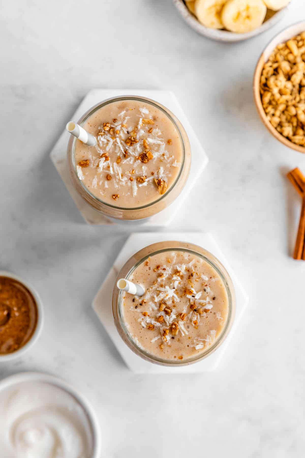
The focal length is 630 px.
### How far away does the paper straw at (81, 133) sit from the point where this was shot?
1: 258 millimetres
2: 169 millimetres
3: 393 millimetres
3: 393 millimetres

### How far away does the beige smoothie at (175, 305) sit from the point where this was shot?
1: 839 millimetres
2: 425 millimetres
2: 425 millimetres

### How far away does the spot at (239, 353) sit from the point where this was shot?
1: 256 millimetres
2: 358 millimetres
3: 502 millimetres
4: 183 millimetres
3: 502 millimetres

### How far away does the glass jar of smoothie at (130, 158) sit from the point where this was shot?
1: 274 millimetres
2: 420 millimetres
2: 420 millimetres

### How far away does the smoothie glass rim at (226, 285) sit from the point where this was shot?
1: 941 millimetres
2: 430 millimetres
2: 430 millimetres

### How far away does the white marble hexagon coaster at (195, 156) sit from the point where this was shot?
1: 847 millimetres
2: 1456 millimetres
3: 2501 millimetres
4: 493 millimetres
4: 493 millimetres

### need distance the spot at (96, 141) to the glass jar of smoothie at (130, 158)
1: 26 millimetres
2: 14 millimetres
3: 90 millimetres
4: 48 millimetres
1: 26 millimetres

